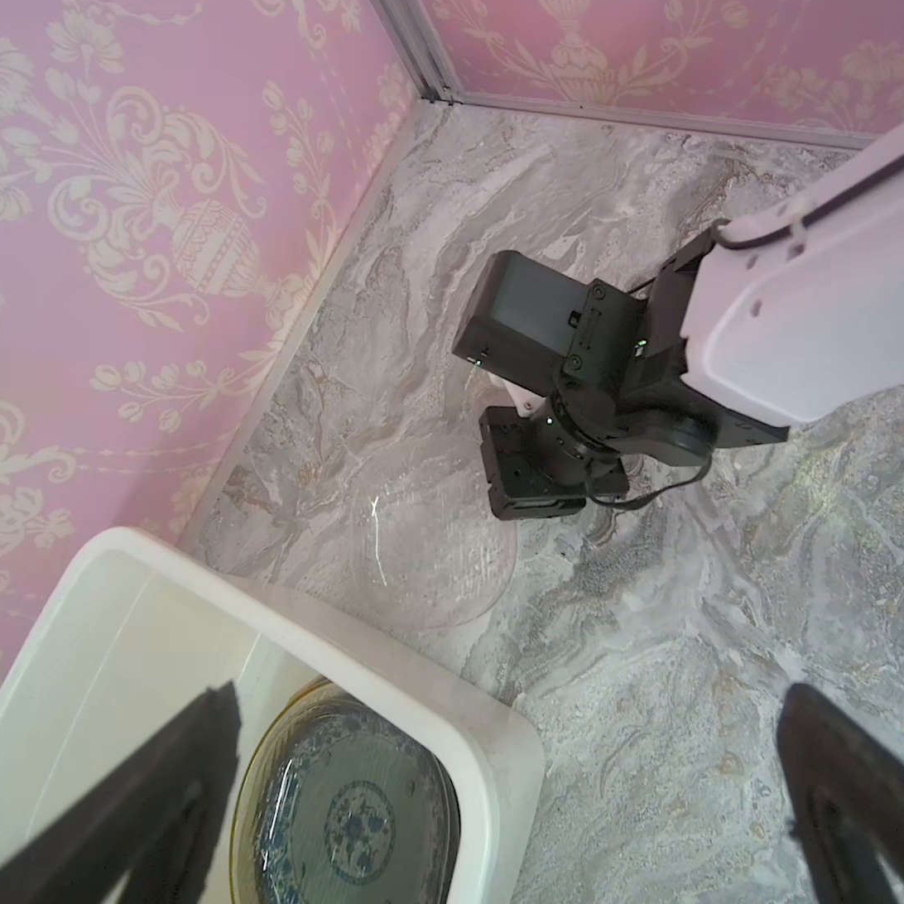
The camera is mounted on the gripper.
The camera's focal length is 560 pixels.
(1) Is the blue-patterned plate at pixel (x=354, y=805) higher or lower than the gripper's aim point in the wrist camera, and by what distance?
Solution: down: 31.4 cm
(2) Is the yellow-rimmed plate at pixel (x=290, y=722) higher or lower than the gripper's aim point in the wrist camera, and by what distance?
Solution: down: 28.4 cm
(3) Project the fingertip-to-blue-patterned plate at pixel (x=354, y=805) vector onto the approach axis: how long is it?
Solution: 16.3 cm
